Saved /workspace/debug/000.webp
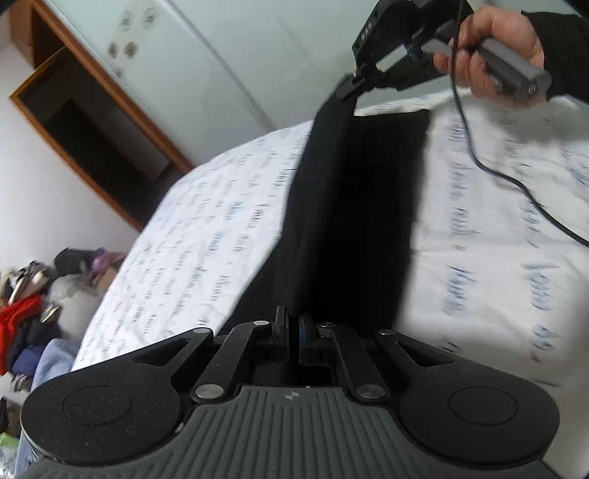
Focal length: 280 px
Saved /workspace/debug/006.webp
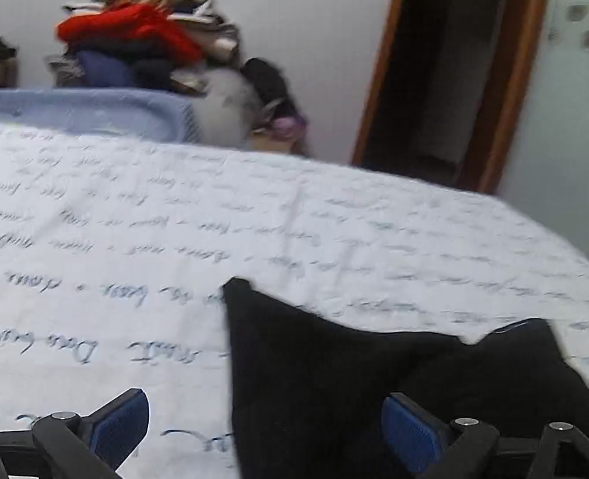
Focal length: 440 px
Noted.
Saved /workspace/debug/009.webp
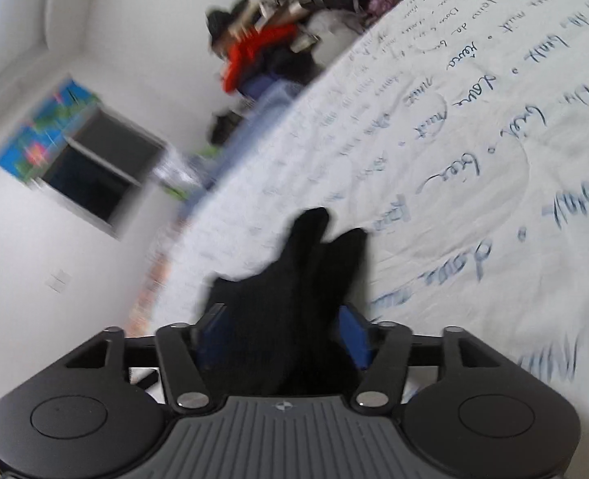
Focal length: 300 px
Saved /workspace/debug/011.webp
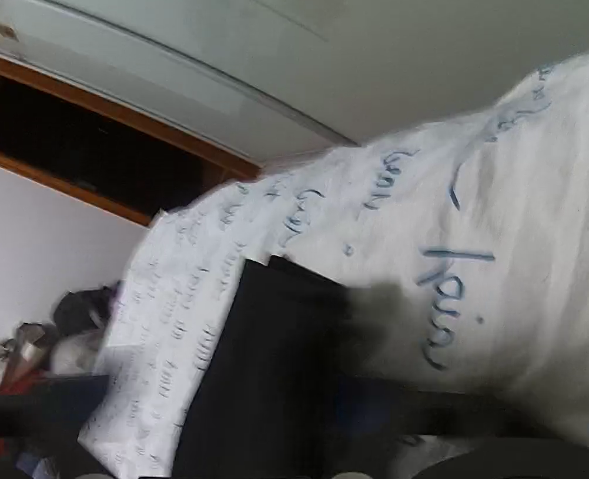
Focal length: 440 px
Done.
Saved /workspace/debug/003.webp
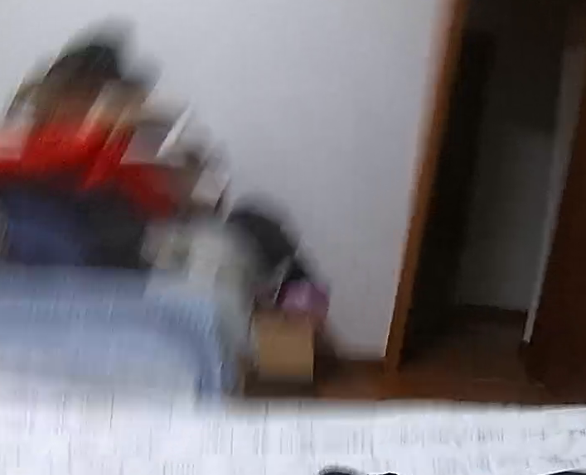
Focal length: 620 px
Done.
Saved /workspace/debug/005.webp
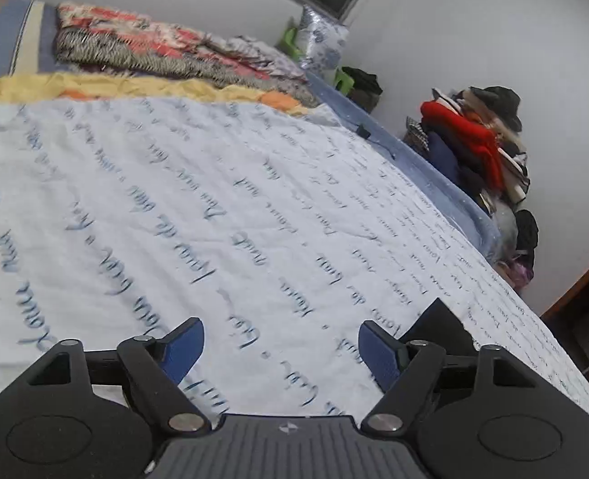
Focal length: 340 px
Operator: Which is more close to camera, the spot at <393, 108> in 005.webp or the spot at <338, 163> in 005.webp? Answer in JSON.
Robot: {"estimate": "spot at <338, 163> in 005.webp"}
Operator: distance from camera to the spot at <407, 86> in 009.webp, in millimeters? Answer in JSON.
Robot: {"estimate_mm": 296}
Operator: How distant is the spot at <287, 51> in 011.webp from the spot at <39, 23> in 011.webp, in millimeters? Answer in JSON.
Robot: {"estimate_mm": 621}
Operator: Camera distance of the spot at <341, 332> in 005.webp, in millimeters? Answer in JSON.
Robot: {"estimate_mm": 307}
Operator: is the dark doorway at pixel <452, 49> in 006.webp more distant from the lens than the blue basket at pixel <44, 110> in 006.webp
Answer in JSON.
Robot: {"estimate": true}
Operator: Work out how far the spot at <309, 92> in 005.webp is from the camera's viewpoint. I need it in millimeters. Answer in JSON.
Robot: {"estimate_mm": 1066}
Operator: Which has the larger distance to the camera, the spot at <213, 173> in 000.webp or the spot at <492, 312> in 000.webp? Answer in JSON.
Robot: {"estimate": "spot at <213, 173> in 000.webp"}
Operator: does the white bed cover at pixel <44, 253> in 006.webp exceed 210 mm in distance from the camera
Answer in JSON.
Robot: {"estimate": true}
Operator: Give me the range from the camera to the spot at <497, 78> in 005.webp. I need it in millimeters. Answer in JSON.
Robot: {"estimate_mm": 2148}
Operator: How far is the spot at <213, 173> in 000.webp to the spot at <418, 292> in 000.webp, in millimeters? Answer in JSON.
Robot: {"estimate_mm": 522}
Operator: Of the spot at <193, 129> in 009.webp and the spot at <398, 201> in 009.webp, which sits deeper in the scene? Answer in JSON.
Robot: {"estimate": "spot at <193, 129> in 009.webp"}
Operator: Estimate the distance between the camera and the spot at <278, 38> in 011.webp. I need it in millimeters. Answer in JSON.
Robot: {"estimate_mm": 563}
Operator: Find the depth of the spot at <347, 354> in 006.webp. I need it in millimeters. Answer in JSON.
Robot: {"estimate_mm": 285}
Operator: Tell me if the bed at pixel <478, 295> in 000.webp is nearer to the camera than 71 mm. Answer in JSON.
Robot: {"estimate": false}
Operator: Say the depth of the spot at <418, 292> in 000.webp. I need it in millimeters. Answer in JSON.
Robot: {"estimate_mm": 186}
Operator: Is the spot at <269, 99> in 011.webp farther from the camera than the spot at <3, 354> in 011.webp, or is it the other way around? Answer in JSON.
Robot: {"estimate": "spot at <3, 354> in 011.webp"}
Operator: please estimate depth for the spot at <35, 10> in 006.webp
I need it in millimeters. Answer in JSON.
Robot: {"estimate_mm": 2223}
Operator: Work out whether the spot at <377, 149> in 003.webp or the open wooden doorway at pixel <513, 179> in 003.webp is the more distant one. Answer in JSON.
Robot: {"estimate": "open wooden doorway at pixel <513, 179> in 003.webp"}
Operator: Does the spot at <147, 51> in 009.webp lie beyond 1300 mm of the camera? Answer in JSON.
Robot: {"estimate": true}
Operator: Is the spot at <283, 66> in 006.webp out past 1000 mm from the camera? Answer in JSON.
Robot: {"estimate": true}
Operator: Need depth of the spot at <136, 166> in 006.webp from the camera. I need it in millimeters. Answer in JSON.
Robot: {"estimate_mm": 586}
